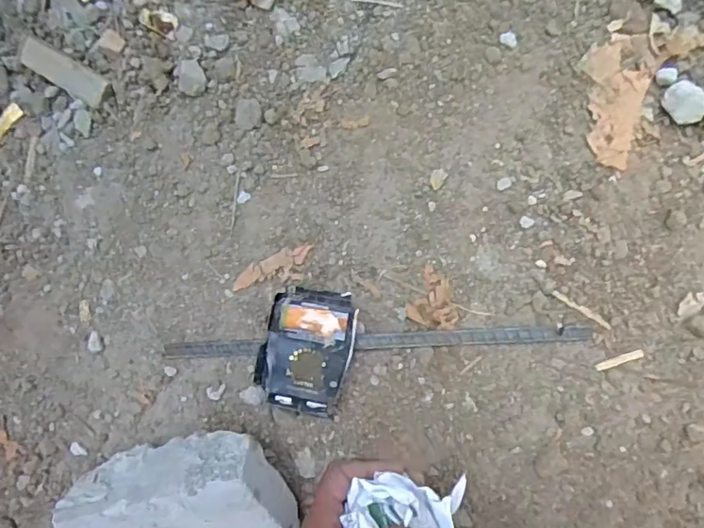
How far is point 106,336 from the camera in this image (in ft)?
1.750

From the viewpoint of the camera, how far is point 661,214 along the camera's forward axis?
484mm

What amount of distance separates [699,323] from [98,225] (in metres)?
0.561

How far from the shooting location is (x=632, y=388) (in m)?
0.476

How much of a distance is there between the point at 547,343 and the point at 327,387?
0.647 ft

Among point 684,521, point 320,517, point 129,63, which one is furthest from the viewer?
point 129,63

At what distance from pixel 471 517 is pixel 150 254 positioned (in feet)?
1.261

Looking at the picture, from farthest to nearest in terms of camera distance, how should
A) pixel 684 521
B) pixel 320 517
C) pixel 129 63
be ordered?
pixel 129 63 > pixel 684 521 > pixel 320 517

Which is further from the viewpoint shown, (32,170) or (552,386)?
(32,170)

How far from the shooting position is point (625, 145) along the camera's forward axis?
489mm

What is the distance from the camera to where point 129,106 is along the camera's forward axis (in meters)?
0.539

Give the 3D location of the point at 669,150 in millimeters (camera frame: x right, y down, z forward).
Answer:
(280, -100, 490)

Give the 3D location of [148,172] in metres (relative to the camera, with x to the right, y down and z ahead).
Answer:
(-0.204, -0.092, 0.543)

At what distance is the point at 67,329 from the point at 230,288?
173 millimetres

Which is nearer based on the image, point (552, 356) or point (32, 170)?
point (552, 356)

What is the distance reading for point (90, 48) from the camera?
1.760ft

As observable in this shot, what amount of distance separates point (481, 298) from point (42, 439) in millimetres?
455

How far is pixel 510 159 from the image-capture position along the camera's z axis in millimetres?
495

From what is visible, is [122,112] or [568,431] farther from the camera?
[122,112]

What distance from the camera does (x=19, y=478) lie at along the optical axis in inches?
21.66

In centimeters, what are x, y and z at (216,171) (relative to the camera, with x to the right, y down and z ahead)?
(-13.2, -9.0, 52.7)

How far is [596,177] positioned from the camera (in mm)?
485

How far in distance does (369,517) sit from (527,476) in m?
0.175
